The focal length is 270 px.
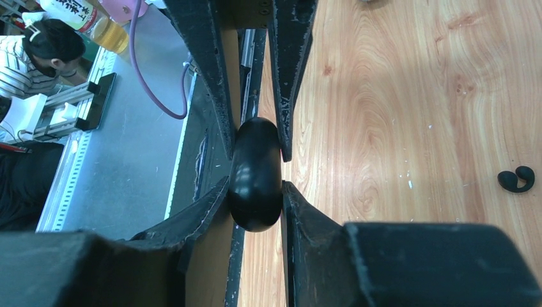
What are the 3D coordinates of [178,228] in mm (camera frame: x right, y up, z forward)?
(-26, -22, 80)

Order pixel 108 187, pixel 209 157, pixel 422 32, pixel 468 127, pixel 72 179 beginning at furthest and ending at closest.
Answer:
pixel 72 179 > pixel 108 187 > pixel 209 157 > pixel 422 32 > pixel 468 127

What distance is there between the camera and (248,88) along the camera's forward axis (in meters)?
0.474

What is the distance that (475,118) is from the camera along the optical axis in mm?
289

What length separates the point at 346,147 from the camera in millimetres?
350

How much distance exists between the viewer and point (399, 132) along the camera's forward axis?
1.061ft

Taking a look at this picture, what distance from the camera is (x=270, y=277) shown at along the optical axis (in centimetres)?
34.3

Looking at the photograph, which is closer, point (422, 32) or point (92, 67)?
point (422, 32)

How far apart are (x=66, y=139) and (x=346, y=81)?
0.799m

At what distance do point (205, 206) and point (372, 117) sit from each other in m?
0.297

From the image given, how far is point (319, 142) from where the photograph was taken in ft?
1.216

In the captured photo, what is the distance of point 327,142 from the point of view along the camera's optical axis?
1.197ft

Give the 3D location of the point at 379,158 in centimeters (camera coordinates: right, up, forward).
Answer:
(13.3, -0.7, 32.5)

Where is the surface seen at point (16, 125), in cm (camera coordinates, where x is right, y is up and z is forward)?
(-77.7, 8.3, 83.7)

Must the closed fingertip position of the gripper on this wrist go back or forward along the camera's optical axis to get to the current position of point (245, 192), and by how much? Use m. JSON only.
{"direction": "back", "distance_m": 0.036}

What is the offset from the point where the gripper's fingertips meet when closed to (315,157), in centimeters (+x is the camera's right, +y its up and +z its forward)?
(6.9, 1.0, 21.8)

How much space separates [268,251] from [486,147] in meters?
0.271

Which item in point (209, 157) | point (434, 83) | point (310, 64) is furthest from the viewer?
point (209, 157)

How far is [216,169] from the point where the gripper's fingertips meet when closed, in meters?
0.305

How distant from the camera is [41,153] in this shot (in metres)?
0.857

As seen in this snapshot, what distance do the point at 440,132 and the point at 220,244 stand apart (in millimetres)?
295

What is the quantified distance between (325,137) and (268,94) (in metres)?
0.132

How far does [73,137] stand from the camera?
0.742 m

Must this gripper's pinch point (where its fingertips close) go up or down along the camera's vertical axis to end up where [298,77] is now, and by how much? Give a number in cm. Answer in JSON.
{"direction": "up", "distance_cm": 5.1}

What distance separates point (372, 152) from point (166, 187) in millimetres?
353

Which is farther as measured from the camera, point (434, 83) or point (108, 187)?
point (108, 187)

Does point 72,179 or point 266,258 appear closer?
point 266,258
